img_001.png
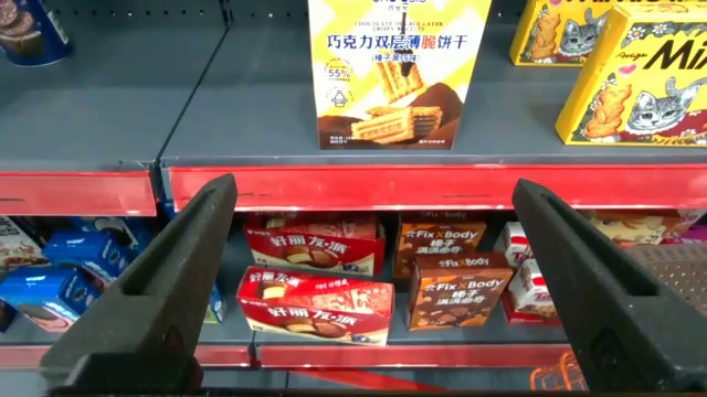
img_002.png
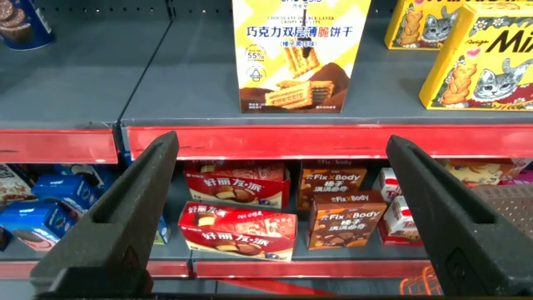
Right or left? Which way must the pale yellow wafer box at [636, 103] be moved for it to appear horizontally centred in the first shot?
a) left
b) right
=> a)
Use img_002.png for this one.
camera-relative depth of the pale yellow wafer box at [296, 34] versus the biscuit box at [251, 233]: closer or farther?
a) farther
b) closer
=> b)
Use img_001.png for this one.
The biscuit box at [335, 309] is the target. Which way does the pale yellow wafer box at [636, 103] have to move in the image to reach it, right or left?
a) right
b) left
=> b)
